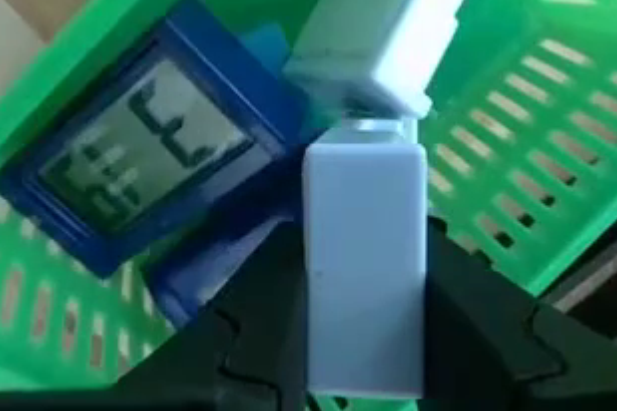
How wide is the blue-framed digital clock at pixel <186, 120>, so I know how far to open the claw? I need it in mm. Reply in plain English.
The real-world width of the blue-framed digital clock at pixel <186, 120> is close to 34 millimetres.
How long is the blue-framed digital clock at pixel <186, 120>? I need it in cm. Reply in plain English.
A ruler laid along the blue-framed digital clock at pixel <186, 120> would read about 5.8 centimetres.
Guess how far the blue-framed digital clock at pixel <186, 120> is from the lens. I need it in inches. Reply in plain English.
The camera sees the blue-framed digital clock at pixel <186, 120> at a depth of 5.1 inches.
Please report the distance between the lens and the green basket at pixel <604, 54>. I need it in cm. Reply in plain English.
In this image, the depth of the green basket at pixel <604, 54> is roughly 17.5 centimetres.
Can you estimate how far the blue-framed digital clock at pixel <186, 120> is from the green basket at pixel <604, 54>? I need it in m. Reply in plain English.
The actual distance between the green basket at pixel <604, 54> and the blue-framed digital clock at pixel <186, 120> is close to 0.115 metres.
